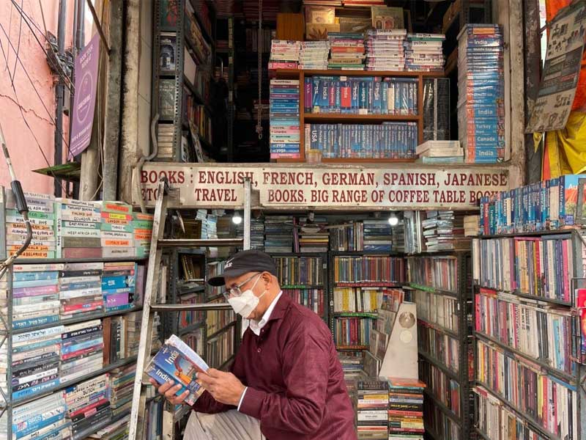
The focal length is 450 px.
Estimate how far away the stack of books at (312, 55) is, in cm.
378.3
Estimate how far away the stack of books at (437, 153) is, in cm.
319.9
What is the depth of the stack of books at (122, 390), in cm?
242.0
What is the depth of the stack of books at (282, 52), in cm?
377.7
